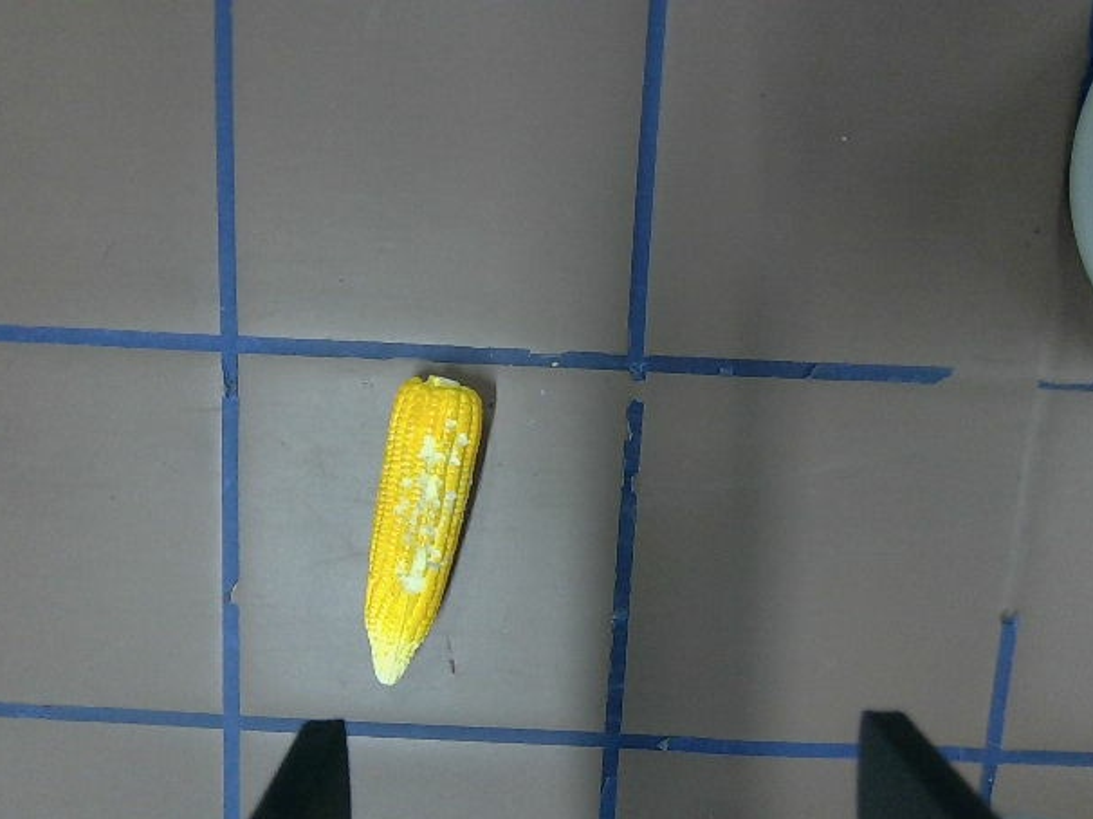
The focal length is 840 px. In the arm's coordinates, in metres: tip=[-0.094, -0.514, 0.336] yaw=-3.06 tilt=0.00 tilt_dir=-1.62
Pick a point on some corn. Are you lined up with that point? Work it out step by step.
Corn: at (437, 415)
Going straight down, the gripper lands at: (556, 469)
Gap right in the image ≈ -0.064 m
Gap up in the image ≈ 0.037 m
Image right, in the arm's axes = (cos(yaw), sin(yaw)) = (cos(-3.06), sin(-3.06)) = (-0.997, -0.082)
Image up, in the arm's axes = (-sin(yaw), cos(yaw)) = (0.082, -0.997)
Move = gap right * image right + gap up * image up = -0.064 * (-0.997, -0.082) + 0.037 * (0.082, -0.997) = (0.067, -0.032) m
Target = tip + move = (-0.094, -0.514) + (0.067, -0.032) = (-0.027, -0.546) m
Distance to move = sqrt(0.067^2 + (-0.032)^2) = 0.074 m
Lined up (within 0.02 m)? 0.074 >= 0.02, so no
